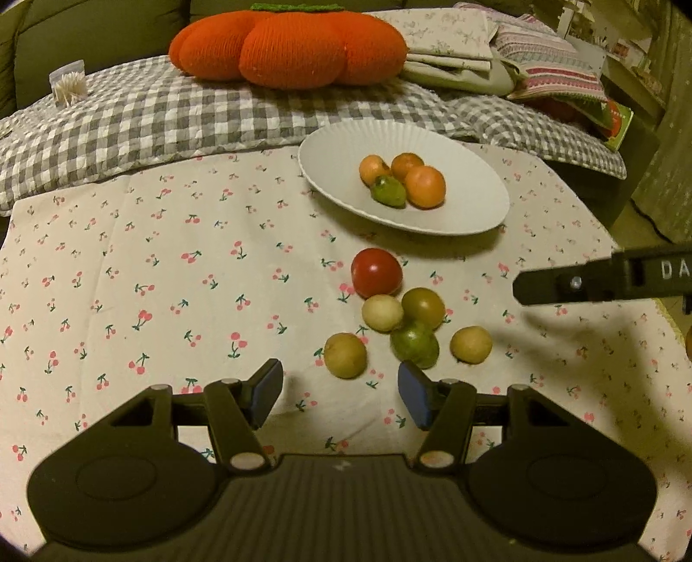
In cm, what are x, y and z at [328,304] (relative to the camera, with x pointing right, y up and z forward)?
(-0.9, -1.0, 22.8)

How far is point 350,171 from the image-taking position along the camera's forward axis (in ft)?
1.04

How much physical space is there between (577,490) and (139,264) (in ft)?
0.96

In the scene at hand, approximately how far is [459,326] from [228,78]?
0.39 meters

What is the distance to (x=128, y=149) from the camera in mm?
288

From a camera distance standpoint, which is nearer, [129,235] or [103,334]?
[103,334]

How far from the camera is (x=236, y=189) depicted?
294 mm

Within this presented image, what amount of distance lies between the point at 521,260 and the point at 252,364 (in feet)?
0.87

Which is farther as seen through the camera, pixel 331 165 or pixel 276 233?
pixel 331 165

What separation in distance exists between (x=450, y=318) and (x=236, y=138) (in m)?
0.30

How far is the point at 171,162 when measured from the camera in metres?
0.32

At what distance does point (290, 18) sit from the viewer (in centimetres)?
29.2

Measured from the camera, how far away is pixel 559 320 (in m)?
0.24

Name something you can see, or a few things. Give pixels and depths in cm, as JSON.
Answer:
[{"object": "big orange pumpkin cushion", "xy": [286, 43], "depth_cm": 28.3}, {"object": "red tomato", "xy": [376, 273], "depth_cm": 22.1}, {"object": "striped pillow", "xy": [549, 74], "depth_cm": 46.2}, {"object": "white ribbed plate", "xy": [472, 169], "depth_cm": 32.8}, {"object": "grey checked blanket", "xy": [173, 117], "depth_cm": 30.4}]

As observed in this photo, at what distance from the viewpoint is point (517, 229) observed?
31.8 cm

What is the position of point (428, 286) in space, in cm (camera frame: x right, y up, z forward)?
(6.9, 0.3, 25.1)

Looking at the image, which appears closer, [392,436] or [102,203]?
[392,436]

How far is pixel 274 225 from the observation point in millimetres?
271
